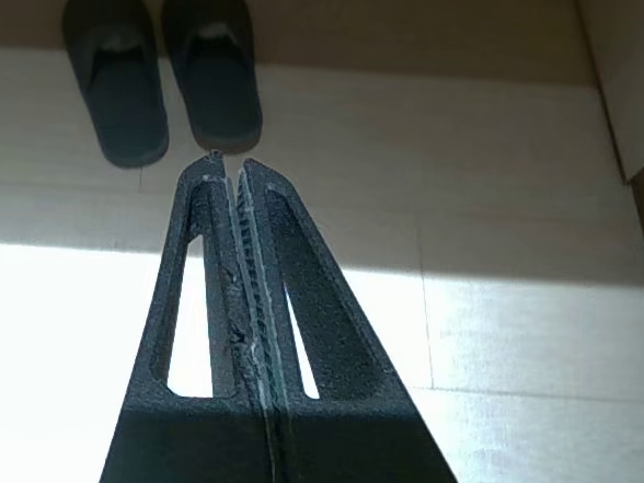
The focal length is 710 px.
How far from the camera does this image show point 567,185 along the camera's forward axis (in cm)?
87.8

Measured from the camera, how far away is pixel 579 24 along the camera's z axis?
99.0 cm

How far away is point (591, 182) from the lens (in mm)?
887

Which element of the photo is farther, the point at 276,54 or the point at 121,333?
the point at 276,54

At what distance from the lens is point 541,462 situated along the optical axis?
28.99 inches

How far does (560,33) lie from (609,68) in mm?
87

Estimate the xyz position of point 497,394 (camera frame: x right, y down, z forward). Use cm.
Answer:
(16.8, 15.1, 75.6)

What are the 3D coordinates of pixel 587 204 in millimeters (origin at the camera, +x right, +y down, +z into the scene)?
(294, -44, 873)

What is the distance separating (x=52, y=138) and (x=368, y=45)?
41.1 centimetres

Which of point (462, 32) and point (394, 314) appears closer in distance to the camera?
point (394, 314)

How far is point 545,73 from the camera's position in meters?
0.942

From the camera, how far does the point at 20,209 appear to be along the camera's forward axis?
72.4 cm

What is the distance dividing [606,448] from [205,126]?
51.8 centimetres

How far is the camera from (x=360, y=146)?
0.845 metres

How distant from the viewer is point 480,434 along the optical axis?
2.411 ft

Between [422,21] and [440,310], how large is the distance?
0.391 m
